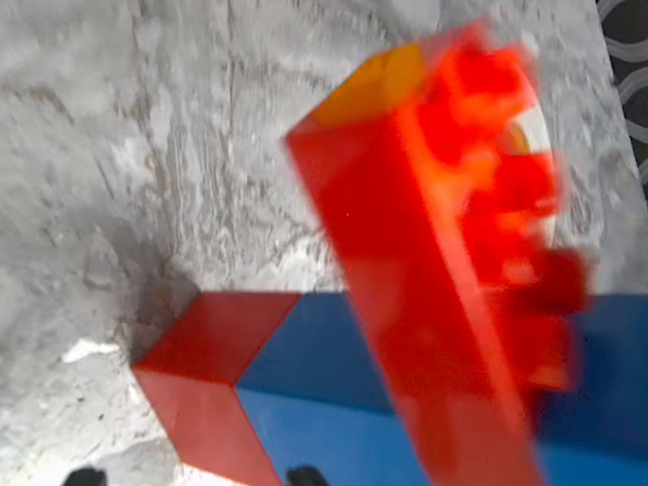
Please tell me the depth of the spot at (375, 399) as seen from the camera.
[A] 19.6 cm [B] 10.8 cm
B
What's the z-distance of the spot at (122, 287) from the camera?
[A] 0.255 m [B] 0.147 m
B
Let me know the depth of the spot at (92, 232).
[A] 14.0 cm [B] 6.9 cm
A
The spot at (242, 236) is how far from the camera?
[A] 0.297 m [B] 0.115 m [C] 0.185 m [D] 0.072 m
C
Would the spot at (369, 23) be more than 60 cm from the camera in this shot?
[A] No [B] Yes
A
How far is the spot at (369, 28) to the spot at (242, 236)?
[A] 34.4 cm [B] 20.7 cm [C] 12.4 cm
C
